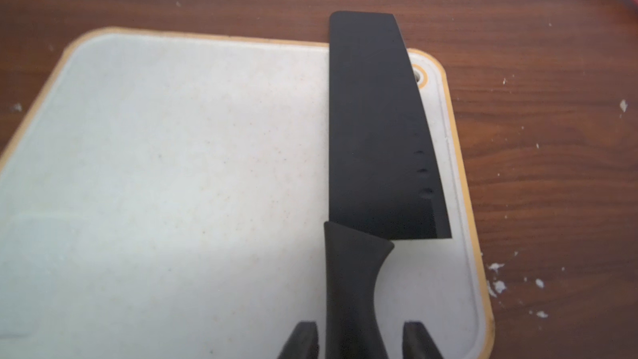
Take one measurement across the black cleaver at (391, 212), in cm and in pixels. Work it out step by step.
Physical size ~ 6.9 cm
Opposite edges: (329, 213), (446, 212)
Size in the image = sqrt((446 - 329)**2 + (213 - 212)**2) = 117 px
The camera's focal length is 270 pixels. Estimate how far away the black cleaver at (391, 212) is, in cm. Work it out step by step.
Depth = focal length * physical size / size in the image = 270 * 6.9 / 117 = 15.9 cm
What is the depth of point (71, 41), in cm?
19.9
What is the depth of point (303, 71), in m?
0.201
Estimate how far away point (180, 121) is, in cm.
17.3
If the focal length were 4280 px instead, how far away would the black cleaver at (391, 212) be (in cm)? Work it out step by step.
Depth = focal length * physical size / size in the image = 4280 * 6.9 / 117 = 252.4 cm
